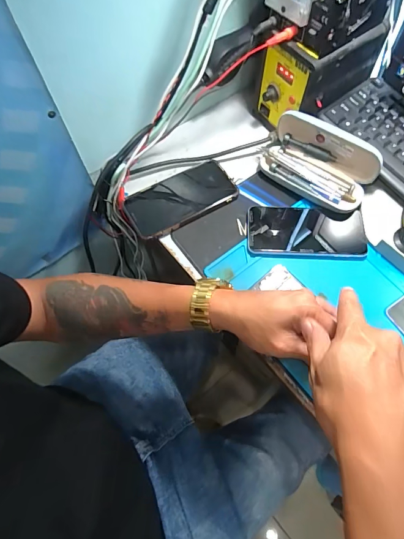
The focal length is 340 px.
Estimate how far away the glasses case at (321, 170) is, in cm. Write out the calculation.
Edge pixels: (276, 125), (378, 176)
Actual size ≈ 16.2 cm
Size in the image = sqrt((378 - 276)^2 + (176 - 125)^2) = 114 px
Distance from the camera = focal length * actual size / size in the image = 340 * 16.2 / 114 = 48.3 cm
